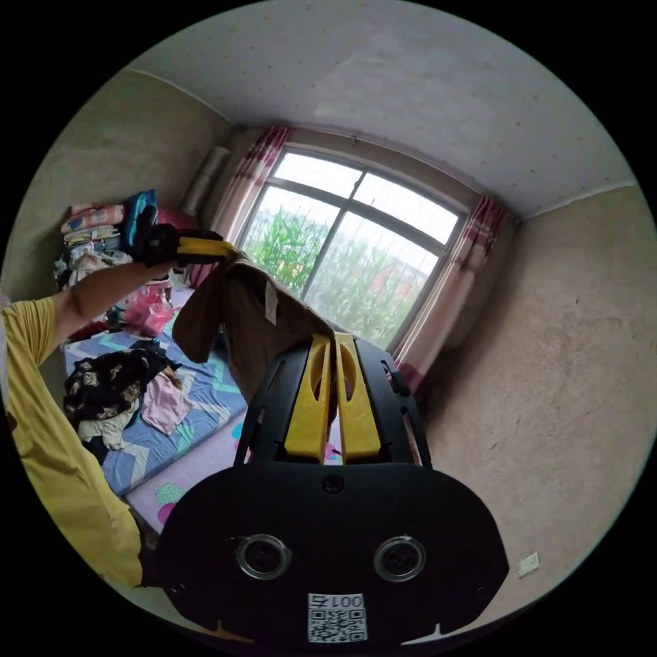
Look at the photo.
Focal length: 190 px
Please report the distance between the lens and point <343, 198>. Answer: 2.2 m
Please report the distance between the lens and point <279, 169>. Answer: 2.3 m
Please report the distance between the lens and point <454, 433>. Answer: 1.4 m
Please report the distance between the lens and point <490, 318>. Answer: 1.6 m
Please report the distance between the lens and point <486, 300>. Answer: 1.8 m
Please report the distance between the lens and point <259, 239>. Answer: 2.8 m
